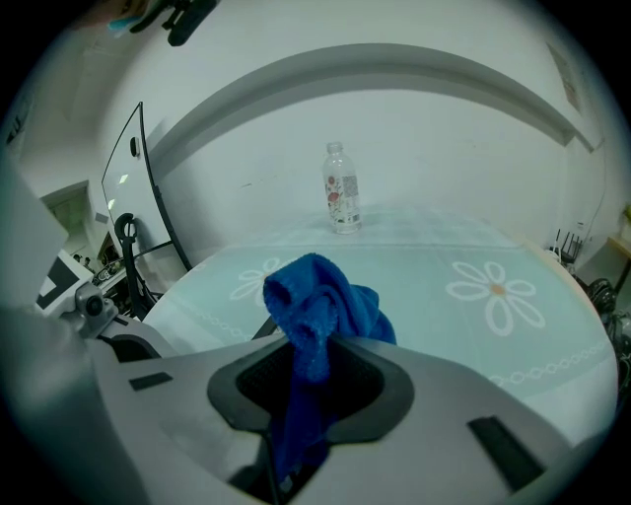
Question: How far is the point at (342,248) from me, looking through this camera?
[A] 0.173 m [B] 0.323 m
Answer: B

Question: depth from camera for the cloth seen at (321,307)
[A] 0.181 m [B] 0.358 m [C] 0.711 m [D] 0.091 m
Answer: D

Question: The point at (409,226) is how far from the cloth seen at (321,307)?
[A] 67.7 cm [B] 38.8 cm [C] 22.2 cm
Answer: B

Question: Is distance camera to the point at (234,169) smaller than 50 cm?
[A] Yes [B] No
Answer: B

